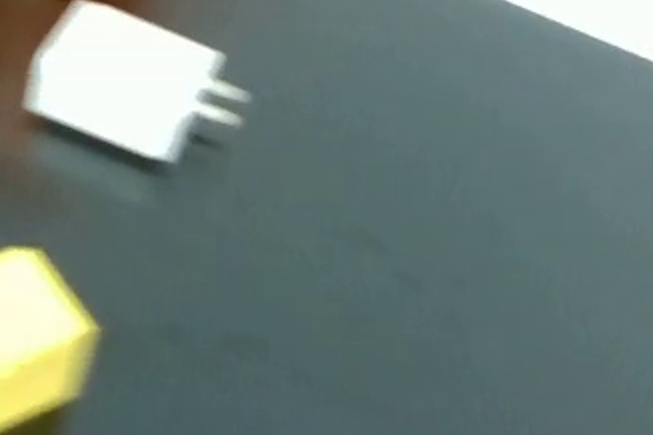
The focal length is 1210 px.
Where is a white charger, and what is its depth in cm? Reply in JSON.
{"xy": [122, 80], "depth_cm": 44.6}
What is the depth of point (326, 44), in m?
0.548
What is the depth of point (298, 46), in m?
0.540
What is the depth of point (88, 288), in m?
0.413
